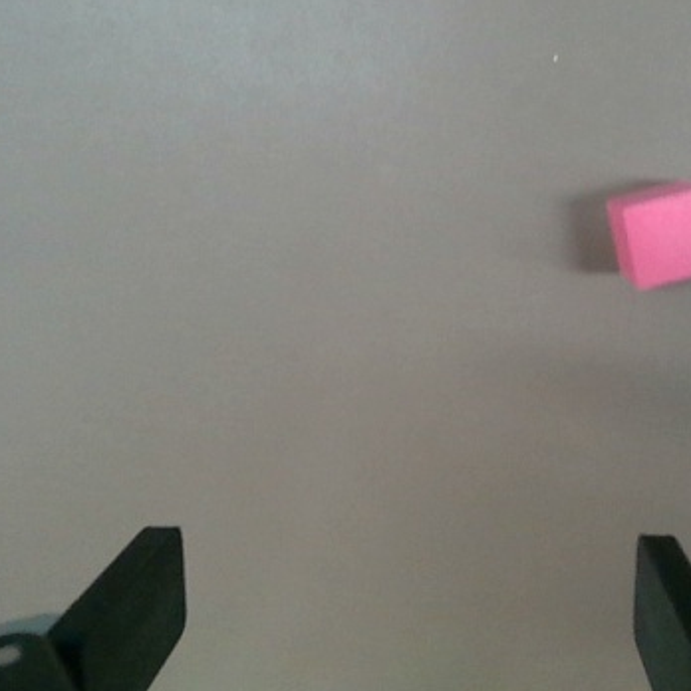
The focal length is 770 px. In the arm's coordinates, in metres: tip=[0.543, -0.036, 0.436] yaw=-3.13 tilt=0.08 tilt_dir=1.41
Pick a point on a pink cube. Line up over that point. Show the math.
Pink cube: pixel (664, 235)
Going straight down, the gripper lands at: (453, 273)
Error right in the picture ≈ 0.146 m
Error up in the picture ≈ 0.032 m
Picture right, in the arm's axes = (cos(yaw), sin(yaw)) = (cos(-3.13), sin(-3.13)) = (-1.000, -0.012)
Picture up, in the arm's axes = (-sin(yaw), cos(yaw)) = (0.012, -1.000)
Move = error right × picture right + error up × picture up = 0.146 × (-1.000, -0.012) + 0.032 × (0.012, -1.000) = (-0.146, -0.034) m
New position = tip + move = (0.543, -0.036) + (-0.146, -0.034) = (0.397, -0.070) m
Length of the move = √((-0.146)² + (-0.034)²) = 0.150 m
Lined up to begin with (within 0.02 m)? 0.150 ≥ 0.02, so no
